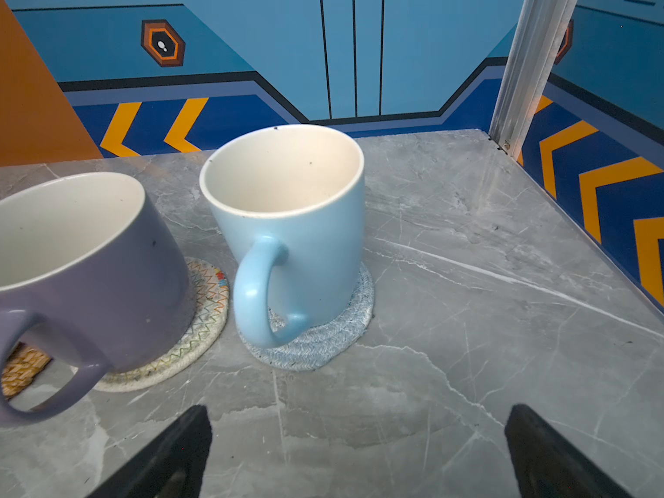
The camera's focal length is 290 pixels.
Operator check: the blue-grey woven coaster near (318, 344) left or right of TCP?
The blue-grey woven coaster near (318, 344)? left.
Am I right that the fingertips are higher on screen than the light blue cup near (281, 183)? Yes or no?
No.
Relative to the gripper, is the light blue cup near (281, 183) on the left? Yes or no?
Yes.
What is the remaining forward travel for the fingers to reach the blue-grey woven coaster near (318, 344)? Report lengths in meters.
0.089 meters in the pointing direction.
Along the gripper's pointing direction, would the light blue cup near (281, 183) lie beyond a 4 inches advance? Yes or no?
Yes.
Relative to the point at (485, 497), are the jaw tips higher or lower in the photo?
In the photo, the jaw tips appear higher than the point at (485, 497).
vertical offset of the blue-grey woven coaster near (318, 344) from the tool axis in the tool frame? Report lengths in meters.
It's 0.053 meters down in the gripper's frame.
